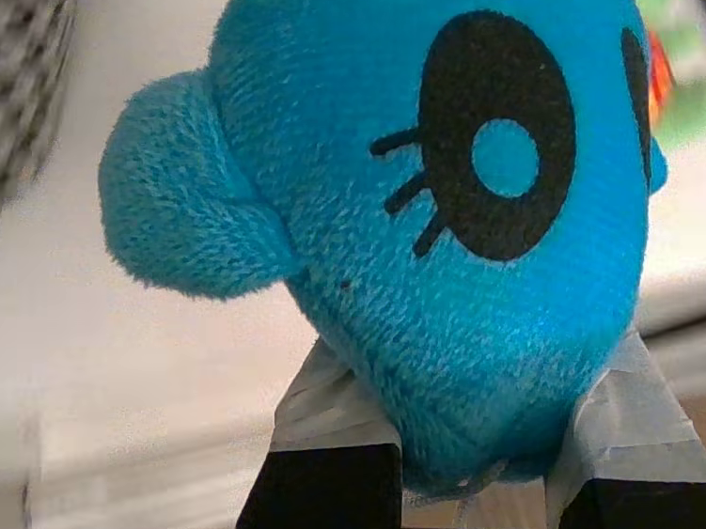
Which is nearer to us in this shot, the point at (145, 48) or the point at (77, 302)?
the point at (77, 302)
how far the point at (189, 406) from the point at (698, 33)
approx. 486 millimeters
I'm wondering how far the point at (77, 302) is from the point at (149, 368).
approx. 44 millimeters
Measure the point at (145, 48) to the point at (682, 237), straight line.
approx. 359 millimeters
